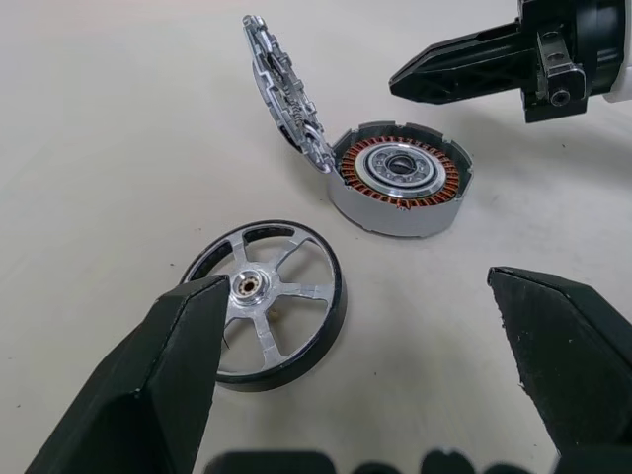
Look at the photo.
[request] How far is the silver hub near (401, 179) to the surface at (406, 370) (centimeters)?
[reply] 10.8 cm.
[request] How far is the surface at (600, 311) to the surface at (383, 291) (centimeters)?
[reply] 14.0 cm.
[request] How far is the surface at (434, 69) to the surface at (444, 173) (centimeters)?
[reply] 5.8 cm.
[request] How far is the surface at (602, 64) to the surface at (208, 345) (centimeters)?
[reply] 20.6 cm.
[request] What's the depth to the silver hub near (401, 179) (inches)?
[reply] 9.1 in.
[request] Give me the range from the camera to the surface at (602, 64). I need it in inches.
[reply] 7.0 in.
